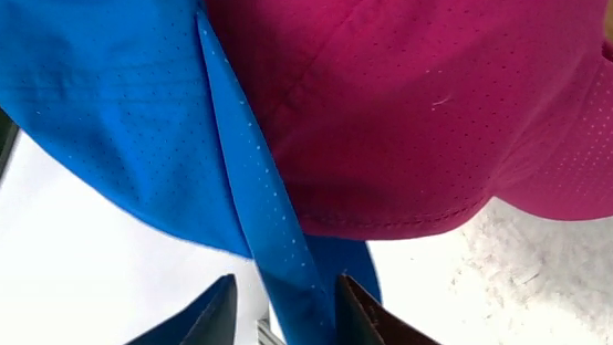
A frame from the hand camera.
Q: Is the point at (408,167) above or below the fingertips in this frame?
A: above
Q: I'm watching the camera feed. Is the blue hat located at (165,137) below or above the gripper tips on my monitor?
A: above
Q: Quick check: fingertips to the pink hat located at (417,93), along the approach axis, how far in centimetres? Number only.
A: 3.1
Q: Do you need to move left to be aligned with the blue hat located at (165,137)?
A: yes
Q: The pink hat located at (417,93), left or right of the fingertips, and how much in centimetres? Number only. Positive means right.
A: +3.9
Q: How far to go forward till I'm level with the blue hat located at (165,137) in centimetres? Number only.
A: 3.1
